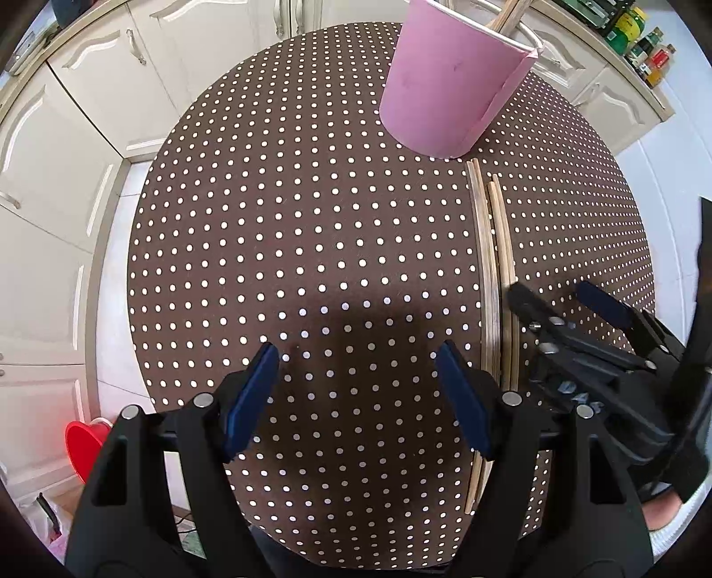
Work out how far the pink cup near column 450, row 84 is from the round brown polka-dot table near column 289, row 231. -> 12.4cm
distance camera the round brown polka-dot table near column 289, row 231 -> 15.4cm
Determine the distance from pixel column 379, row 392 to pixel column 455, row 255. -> 9.3cm
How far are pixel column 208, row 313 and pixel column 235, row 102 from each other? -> 16.3cm
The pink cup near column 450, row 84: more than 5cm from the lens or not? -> yes
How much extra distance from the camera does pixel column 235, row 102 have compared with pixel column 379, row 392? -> 3.1cm
